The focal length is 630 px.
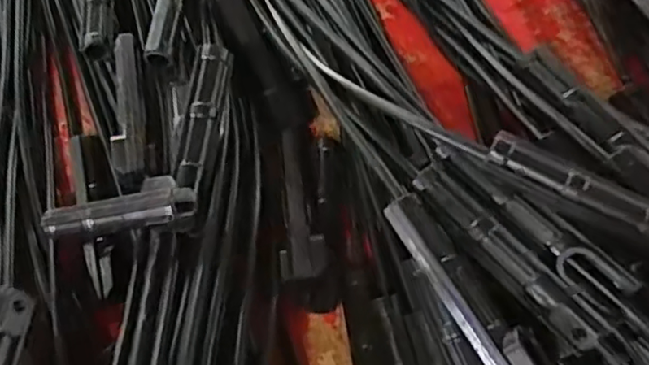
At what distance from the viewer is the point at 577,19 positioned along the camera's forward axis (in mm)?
672

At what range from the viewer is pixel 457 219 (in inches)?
17.88

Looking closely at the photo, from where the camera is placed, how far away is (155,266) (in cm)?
47.2

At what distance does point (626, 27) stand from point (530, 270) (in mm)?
322

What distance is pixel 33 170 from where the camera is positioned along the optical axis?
0.541 m

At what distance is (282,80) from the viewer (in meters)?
0.580

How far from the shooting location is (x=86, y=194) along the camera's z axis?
529mm

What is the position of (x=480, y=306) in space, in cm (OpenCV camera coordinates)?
(10.0, 8.1, 42.7)

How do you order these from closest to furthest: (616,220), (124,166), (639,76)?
1. (616,220)
2. (124,166)
3. (639,76)

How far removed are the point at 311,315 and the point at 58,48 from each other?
359 mm

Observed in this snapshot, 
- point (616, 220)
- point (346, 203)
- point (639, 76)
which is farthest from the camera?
point (639, 76)

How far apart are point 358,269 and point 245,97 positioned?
18.7 cm

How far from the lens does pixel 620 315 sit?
0.432m

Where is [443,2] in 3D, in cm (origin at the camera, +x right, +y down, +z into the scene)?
(11.2, -17.2, 62.7)

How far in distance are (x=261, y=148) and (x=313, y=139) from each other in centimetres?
4.9

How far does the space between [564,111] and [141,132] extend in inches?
13.50

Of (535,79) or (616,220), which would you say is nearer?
(616,220)

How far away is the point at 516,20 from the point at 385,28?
131mm

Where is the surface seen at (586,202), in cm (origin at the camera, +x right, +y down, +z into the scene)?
(16.8, 1.3, 43.3)

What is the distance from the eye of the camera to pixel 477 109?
2.034ft

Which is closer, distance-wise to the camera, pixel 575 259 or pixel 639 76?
pixel 575 259

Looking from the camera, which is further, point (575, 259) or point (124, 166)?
point (124, 166)

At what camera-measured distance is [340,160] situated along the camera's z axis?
57.3cm
